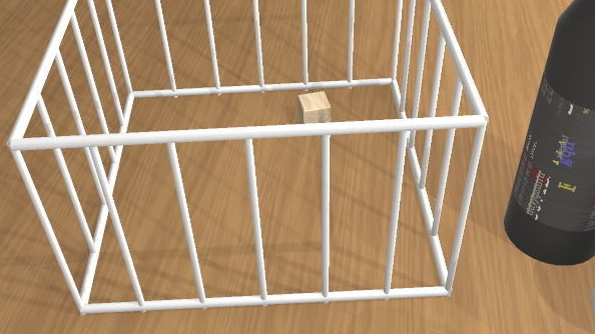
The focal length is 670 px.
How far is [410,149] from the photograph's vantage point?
61.5 centimetres

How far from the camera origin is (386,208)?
0.572 meters

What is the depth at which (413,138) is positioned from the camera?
608 millimetres

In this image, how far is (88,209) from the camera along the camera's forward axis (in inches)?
22.86

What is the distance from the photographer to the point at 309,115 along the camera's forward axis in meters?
0.636

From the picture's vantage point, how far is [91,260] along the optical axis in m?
0.528

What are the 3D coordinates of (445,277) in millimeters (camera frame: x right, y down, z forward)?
(112, 84, 507)

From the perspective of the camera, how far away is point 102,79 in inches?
28.54

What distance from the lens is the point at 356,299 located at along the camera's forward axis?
49.9cm

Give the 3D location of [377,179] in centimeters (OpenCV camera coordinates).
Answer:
(7.1, 1.1, 59.9)

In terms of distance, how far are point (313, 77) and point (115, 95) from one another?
0.211 m

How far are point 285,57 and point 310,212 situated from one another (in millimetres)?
240
